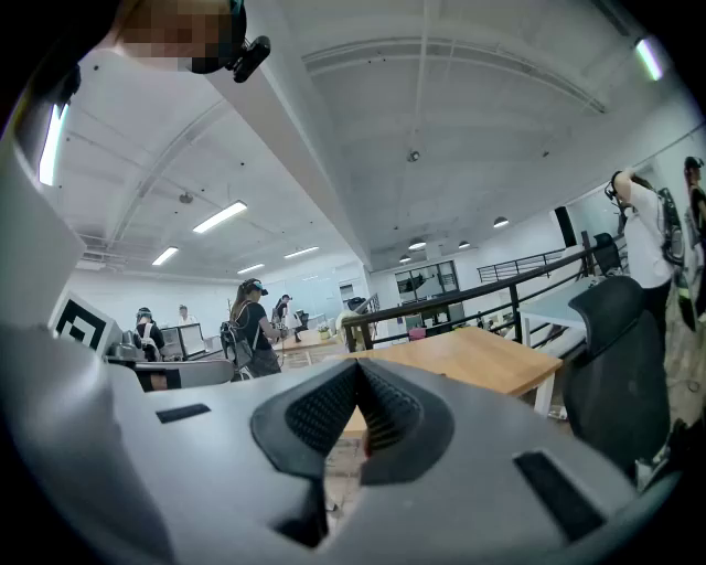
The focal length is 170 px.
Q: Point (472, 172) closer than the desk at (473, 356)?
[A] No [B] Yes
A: [A] No
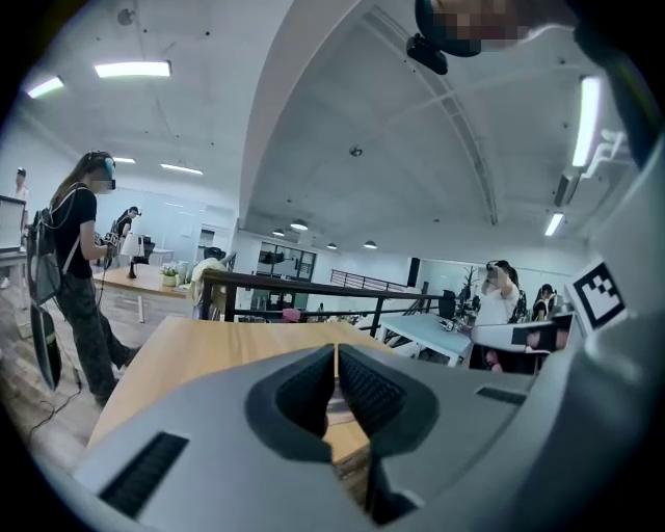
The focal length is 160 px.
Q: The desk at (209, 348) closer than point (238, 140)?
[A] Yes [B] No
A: [A] Yes
